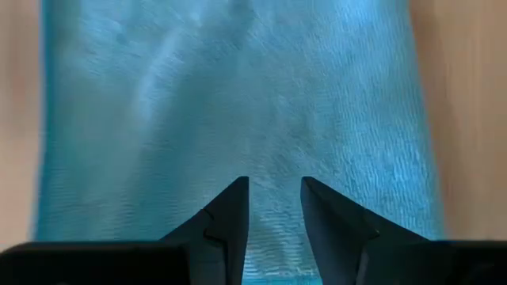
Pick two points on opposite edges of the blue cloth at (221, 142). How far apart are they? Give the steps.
True span ≈ 20.8 cm
Edge pixels: (46, 142), (429, 142)
Span in pixels = 429 − 46 = 383 px
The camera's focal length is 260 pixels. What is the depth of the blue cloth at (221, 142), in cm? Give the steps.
Distance from the camera = focal length × true span / span in pixels = 260 × 20.8 / 383 = 14.1 cm
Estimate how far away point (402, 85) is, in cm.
12.5
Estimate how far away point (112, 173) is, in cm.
14.3
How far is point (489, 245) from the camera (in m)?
0.04
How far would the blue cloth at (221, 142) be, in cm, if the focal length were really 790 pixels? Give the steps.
Distance from the camera = focal length × true span / span in pixels = 790 × 20.8 / 383 = 42.9 cm
